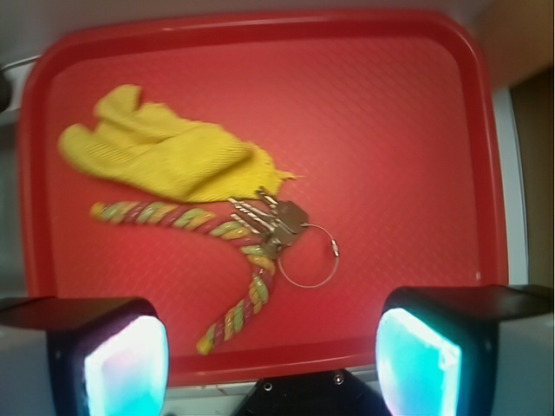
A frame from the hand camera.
Depth to the surface at column 469, row 185, please.
=> roughly 247 mm
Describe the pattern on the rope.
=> Twisted diagonal stripes
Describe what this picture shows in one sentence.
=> A yellow cloth, a twisted multicoloured rope and a bunch of keys on a wire ring lie in a red tray, with a gripper's two glowing fingers at the bottom edge.
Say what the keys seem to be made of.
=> Metal
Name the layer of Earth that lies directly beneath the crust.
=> The mantle
